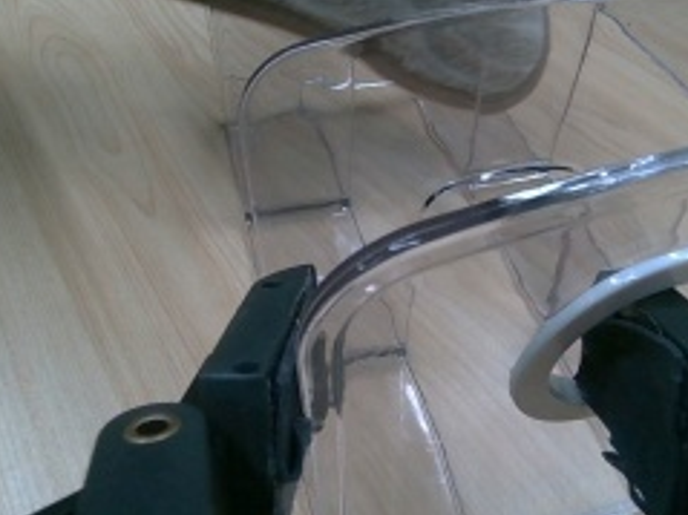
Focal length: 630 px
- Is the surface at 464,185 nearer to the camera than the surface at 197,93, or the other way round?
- The surface at 464,185.
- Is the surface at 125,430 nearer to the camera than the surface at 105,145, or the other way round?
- The surface at 125,430.
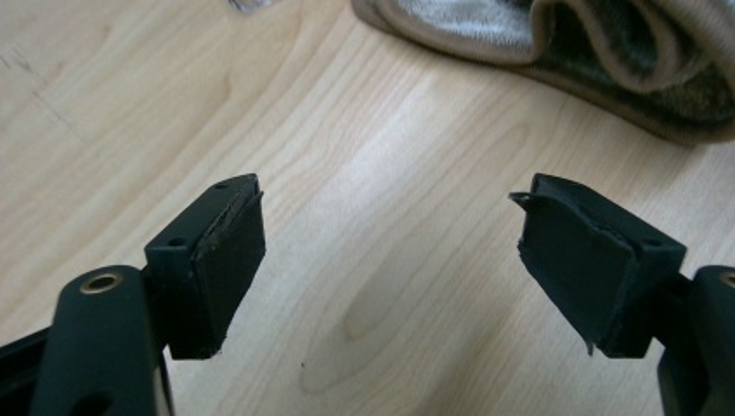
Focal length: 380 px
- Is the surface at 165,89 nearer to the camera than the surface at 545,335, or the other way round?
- The surface at 545,335.
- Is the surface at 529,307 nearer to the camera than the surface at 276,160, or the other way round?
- The surface at 529,307.
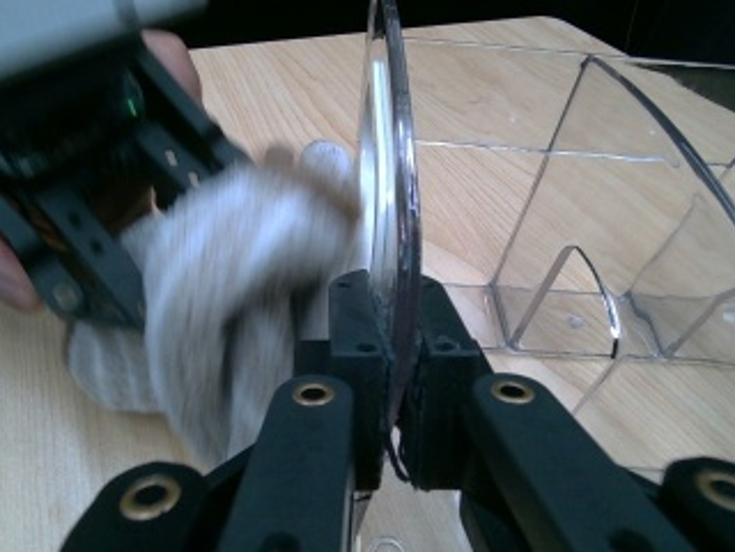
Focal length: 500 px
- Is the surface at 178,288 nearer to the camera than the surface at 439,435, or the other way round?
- The surface at 439,435.
